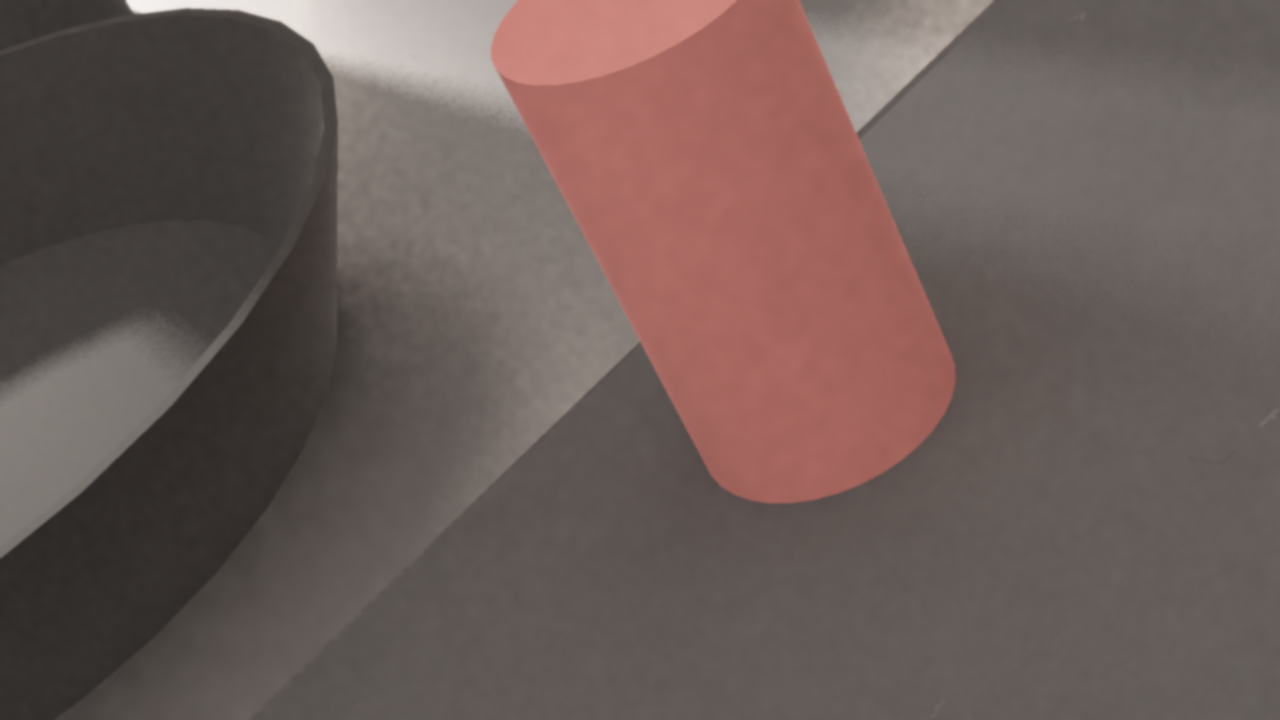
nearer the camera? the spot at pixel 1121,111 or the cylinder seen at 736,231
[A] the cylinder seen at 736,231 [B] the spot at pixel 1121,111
[A]
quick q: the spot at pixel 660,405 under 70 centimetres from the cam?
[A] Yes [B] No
[A]
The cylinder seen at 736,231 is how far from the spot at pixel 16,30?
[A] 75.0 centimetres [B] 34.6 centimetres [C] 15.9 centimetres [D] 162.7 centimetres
[B]
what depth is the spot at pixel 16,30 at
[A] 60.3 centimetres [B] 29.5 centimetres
[A]
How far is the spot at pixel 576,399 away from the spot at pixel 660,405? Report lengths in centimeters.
1.9 centimetres.
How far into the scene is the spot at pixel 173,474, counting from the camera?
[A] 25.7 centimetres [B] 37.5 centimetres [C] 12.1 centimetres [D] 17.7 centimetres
[B]
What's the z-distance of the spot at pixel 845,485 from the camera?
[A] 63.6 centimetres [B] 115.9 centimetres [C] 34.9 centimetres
[C]
